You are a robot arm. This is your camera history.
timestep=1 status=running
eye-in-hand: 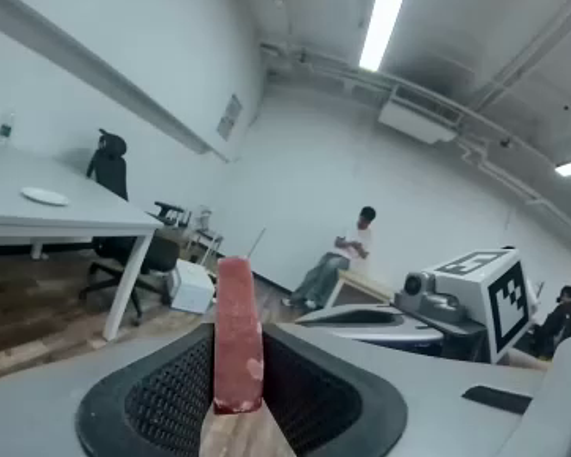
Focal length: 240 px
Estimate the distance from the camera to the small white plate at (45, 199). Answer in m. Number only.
0.53
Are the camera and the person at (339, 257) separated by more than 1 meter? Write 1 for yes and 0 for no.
1
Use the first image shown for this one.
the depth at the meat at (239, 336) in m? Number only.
0.10
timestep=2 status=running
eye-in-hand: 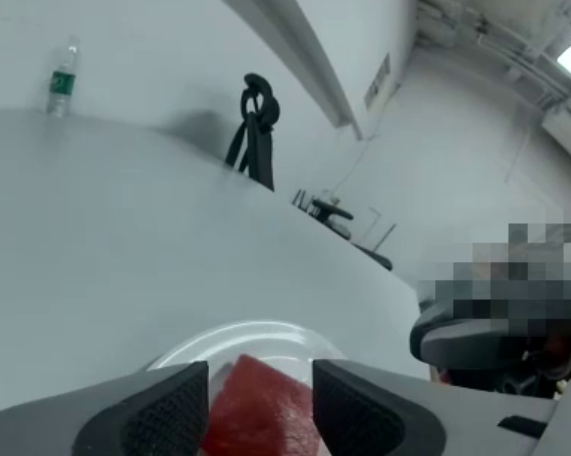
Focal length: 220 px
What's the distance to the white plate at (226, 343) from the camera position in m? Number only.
0.13
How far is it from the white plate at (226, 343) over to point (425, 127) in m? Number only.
3.20
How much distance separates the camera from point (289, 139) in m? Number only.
1.69
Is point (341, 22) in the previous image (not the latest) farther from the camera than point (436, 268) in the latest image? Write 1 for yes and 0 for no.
0
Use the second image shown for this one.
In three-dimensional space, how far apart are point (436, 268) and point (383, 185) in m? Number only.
1.23
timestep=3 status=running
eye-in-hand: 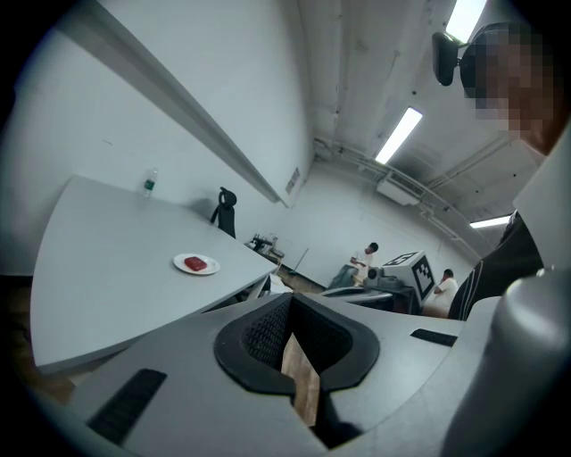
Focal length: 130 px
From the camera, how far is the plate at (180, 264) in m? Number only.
0.37
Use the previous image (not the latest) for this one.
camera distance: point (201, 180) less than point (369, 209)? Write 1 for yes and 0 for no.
1
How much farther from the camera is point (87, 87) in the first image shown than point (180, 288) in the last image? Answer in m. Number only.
0.79
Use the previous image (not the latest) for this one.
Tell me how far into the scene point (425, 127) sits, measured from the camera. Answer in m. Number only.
2.48
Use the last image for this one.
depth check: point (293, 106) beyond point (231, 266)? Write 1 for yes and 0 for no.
1
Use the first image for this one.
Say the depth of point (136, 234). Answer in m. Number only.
0.91
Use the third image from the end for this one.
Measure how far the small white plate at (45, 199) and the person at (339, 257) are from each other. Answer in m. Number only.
2.86
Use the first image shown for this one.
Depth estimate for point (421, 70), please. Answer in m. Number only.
2.34
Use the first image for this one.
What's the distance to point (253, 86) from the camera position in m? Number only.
3.02
